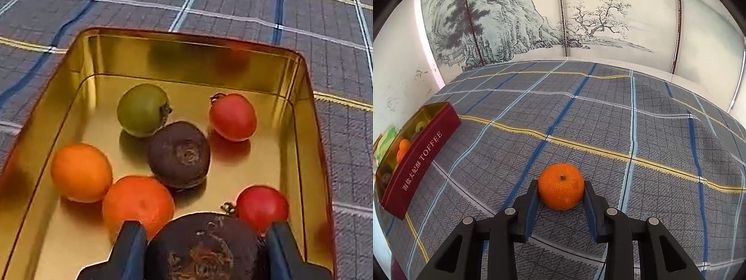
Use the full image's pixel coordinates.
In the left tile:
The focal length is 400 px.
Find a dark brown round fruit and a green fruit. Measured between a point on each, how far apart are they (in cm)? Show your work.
Dark brown round fruit: at (207, 272), depth ≈ 9.6 cm
Green fruit: at (143, 110), depth ≈ 26.5 cm
Difference across the image ≈ 6.5 cm
Depth difference = 26.5 - 9.6 = 16.9 cm
Distance = sqrt(difference across the image^2 + depth difference^2) = sqrt(6.5^2 + 16.9^2) = 18.1 cm
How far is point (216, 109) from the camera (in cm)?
27.8
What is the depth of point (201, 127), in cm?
30.0
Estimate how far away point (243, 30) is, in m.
0.402
